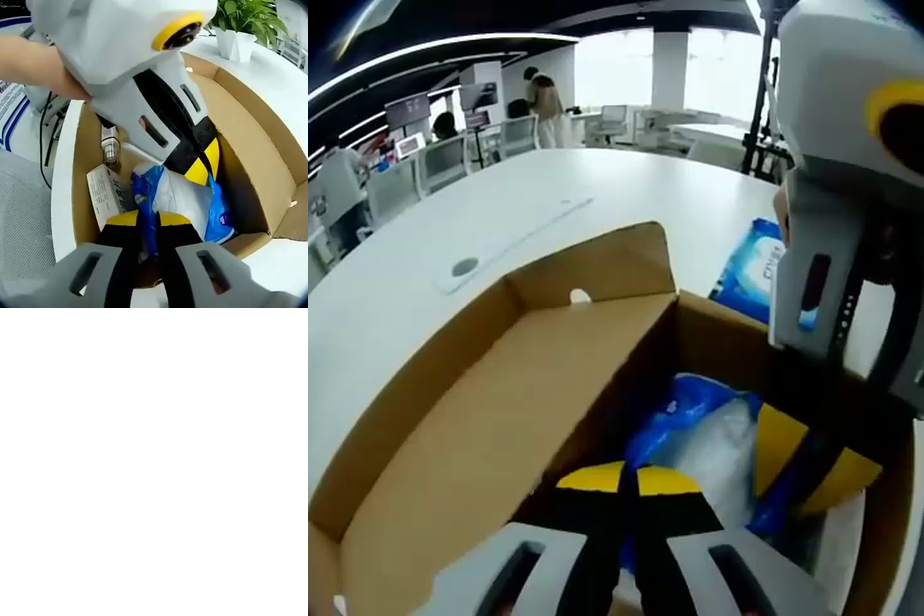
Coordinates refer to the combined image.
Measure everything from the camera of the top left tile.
Tell which is farther away: the shoe box located at (257, 127) or the small carton located at (106, 193).
the shoe box

What's the camera's distance to the blue-white soft pack located at (189, 199) (centimeters)?
12.5 centimeters

How much distance separates the camera from the spot at (39, 177) (centimeters)?
23.4 centimeters

does the spot at (118, 209) sit further than 22 centimeters away from the lens
Write 1 for yes and 0 for no.
0

From the camera's point of view, which is nearer: the spot at (54, 223) or the spot at (228, 183)?
the spot at (228, 183)

Please report the distance between the lens and the spot at (161, 141). (in centimeters)
9.5 centimeters

